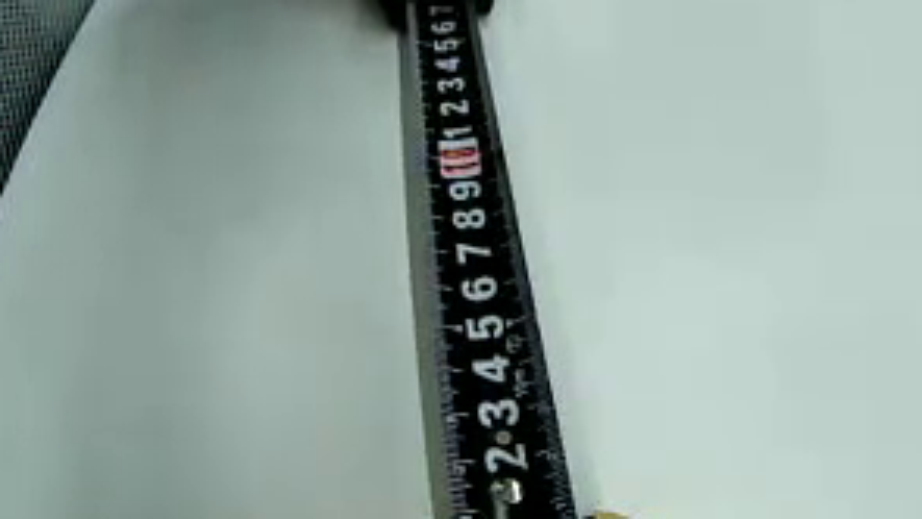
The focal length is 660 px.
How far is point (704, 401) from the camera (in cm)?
14.2
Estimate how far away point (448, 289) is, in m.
0.15
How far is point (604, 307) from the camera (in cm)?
15.9
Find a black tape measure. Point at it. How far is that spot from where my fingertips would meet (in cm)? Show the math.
Where the fingertips would meet: at (542, 496), depth ≈ 12.5 cm
Black tape measure: at (498, 417), depth ≈ 12.7 cm
Ahead = object depth - fingertip depth = 12.7 - 12.5 = 0.2 cm
Right of the fingertips ≈ -0.9 cm
Down from the fingertips ≈ -1.7 cm
Total distance = sqrt(ahead^2 + right^2 + down^2) = sqrt(0.2^2 + (-0.9)^2 + (-1.7)^2) = 1.9 cm
